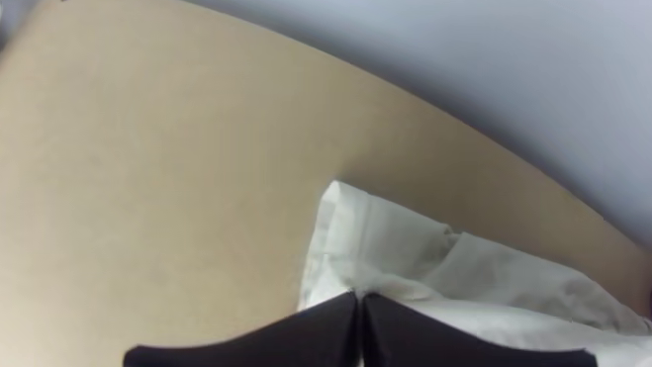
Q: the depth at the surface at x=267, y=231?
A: 195 mm.
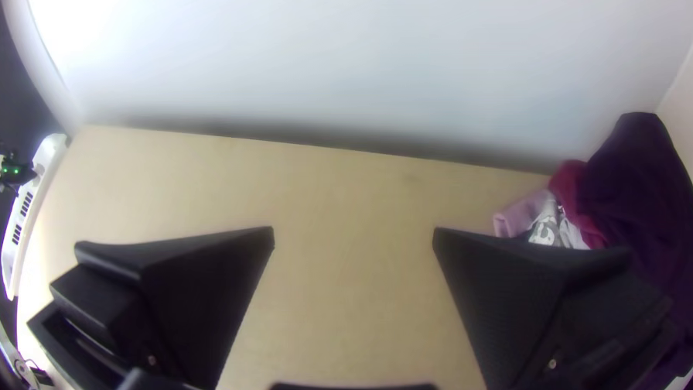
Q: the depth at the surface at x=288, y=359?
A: 259 mm.
